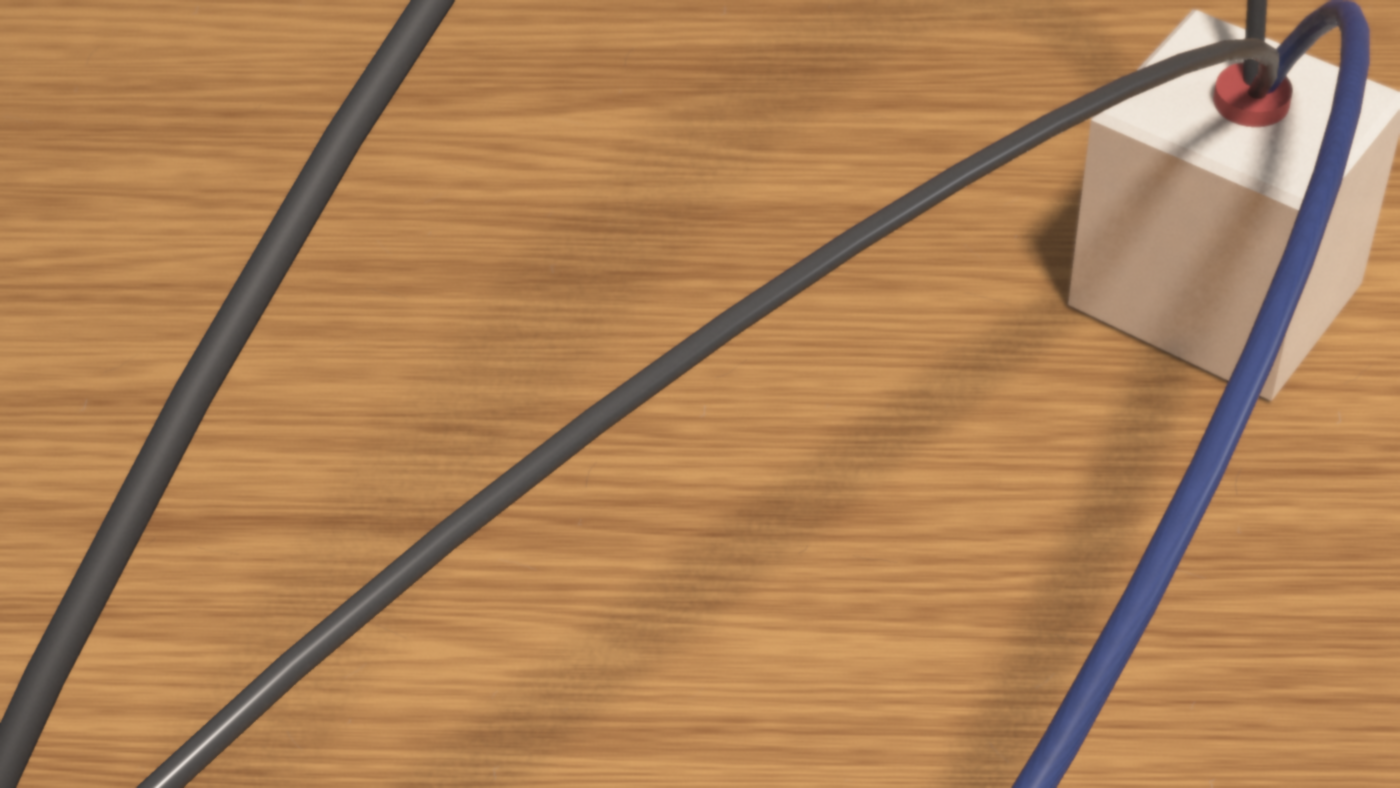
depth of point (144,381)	62.6 cm
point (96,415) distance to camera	61.8 cm
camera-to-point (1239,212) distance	57.2 cm
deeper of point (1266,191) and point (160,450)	point (1266,191)
